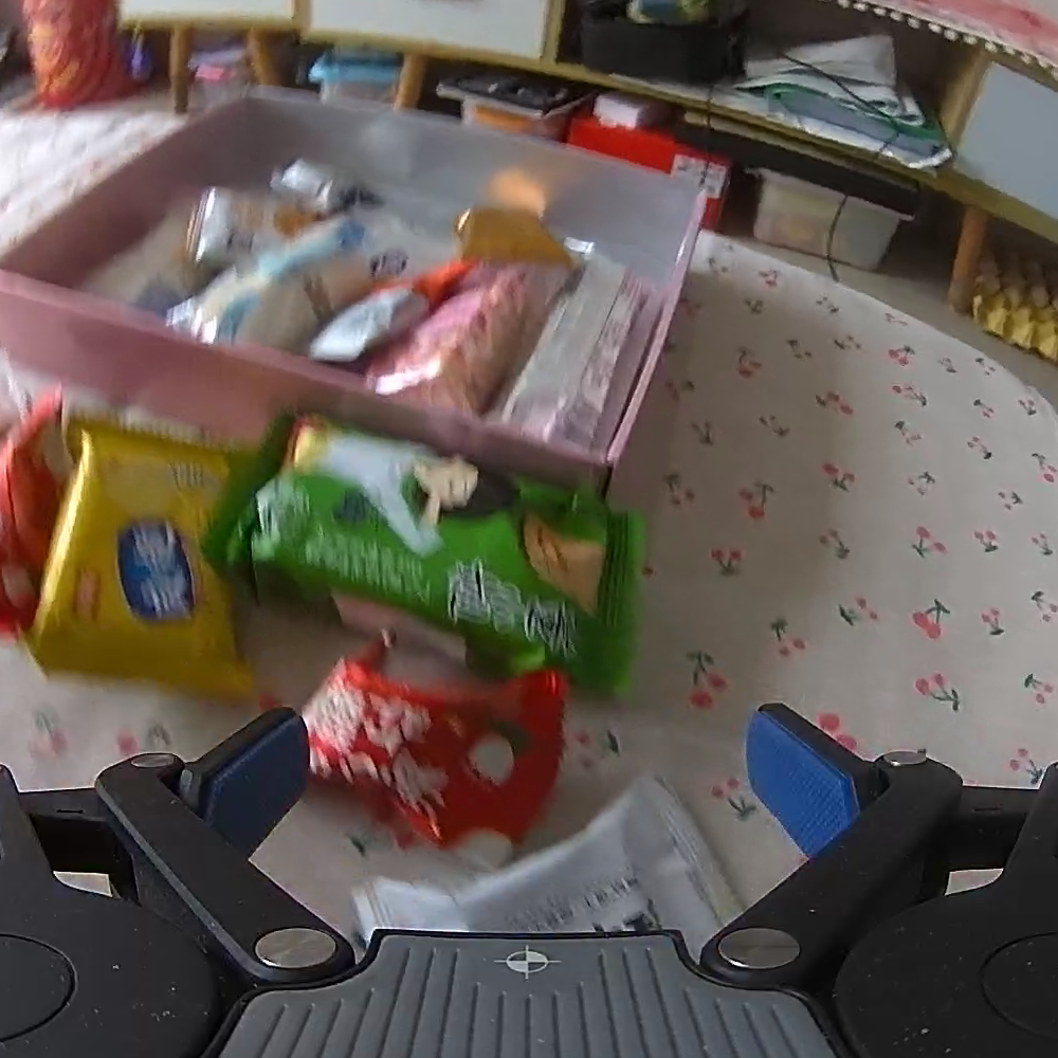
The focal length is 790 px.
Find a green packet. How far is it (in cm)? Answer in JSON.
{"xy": [525, 567], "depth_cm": 19.6}
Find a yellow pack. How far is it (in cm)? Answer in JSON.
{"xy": [131, 597], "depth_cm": 18.6}
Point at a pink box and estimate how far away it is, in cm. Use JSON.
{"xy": [431, 166], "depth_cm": 36.8}
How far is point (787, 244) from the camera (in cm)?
103.9
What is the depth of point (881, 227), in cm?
97.3
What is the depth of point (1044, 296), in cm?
101.3
